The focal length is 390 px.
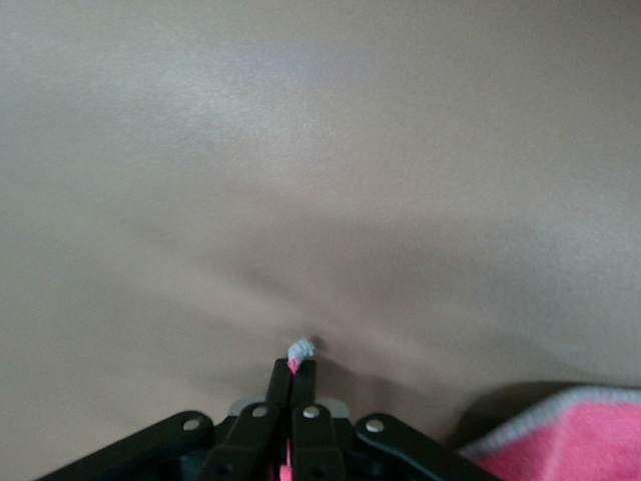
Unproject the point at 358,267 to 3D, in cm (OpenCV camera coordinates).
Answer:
(1.4, 1.0, 15.7)

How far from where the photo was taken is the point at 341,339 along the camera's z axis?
0.161 meters

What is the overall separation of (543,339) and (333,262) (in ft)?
0.300

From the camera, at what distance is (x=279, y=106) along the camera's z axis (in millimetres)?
149

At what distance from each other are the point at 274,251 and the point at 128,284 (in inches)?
2.55

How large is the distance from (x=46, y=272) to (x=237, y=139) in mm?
101

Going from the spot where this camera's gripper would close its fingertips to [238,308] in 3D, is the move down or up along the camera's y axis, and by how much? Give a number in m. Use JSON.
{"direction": "up", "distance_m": 0.032}

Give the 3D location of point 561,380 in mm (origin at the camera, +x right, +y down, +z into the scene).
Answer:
(99, 57, 159)

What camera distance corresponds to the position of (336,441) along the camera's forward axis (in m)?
0.103

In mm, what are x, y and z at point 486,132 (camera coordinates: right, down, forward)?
(62, -41, 146)

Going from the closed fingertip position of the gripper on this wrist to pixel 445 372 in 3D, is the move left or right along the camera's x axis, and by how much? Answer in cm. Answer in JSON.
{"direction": "right", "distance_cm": 6.2}

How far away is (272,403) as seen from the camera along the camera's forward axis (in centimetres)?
12.4

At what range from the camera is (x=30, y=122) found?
155 mm

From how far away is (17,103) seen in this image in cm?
15.4

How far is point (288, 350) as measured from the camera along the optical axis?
0.536ft

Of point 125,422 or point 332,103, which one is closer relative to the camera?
point 332,103

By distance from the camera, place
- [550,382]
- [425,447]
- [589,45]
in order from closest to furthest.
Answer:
[425,447], [589,45], [550,382]

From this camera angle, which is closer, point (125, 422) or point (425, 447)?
point (425, 447)

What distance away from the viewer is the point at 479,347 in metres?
0.159

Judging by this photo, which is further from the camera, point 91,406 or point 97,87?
point 91,406

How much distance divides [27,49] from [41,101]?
20mm

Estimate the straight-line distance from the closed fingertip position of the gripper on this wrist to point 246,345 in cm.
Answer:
2.7

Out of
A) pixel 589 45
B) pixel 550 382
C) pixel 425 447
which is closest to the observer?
pixel 425 447

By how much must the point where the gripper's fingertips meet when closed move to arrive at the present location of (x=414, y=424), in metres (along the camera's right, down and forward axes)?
(0.050, 0.019, 0.003)

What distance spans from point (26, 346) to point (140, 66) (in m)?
0.131

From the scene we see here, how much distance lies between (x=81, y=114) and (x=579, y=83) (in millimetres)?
192

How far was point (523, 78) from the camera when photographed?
0.467 feet
